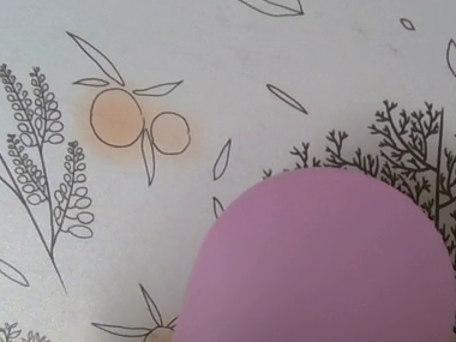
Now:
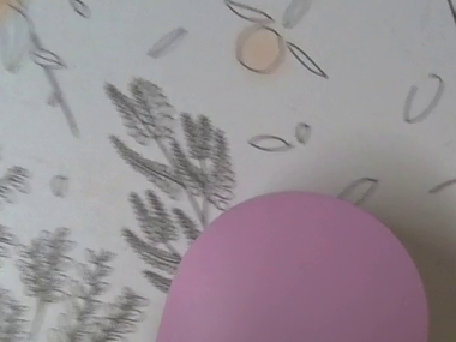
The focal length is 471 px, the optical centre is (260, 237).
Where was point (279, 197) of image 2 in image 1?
moved
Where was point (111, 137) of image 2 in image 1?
out of view
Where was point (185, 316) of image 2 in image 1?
moved
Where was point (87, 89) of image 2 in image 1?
out of view
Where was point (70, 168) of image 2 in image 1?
out of view
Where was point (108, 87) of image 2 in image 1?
out of view
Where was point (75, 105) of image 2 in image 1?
out of view
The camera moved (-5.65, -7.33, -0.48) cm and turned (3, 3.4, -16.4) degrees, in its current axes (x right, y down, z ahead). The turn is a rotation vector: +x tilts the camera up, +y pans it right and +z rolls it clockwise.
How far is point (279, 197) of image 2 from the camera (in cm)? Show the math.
Same point in image 1: it moved, so can't triangulate
Estimated depth ≈ 6.9 cm
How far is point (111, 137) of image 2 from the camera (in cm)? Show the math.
Same point in image 1: out of view, so can't triangulate
Estimated depth ≈ 9.4 cm
